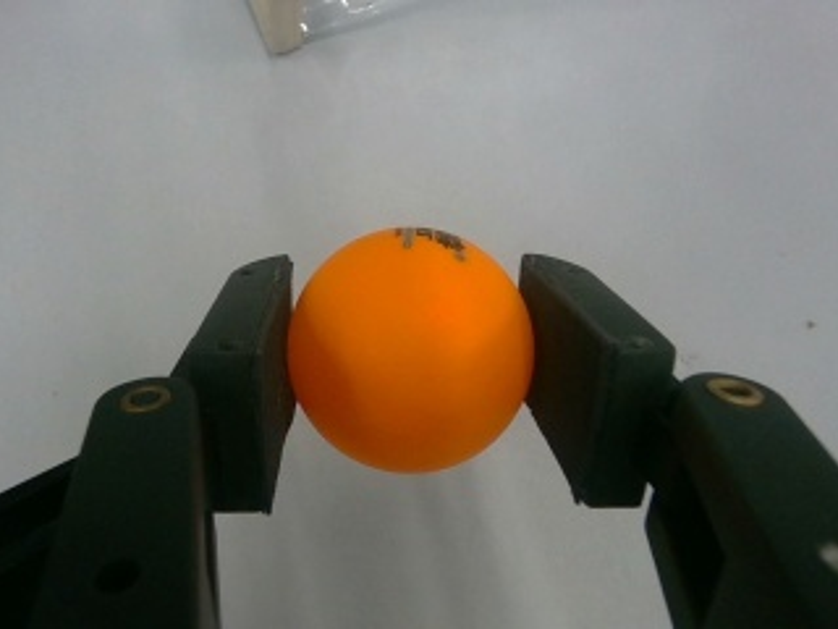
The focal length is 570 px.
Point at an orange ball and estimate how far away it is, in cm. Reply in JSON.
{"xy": [409, 349], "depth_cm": 8.9}
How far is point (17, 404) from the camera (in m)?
0.169
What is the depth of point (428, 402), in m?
0.089
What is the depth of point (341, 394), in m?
0.092
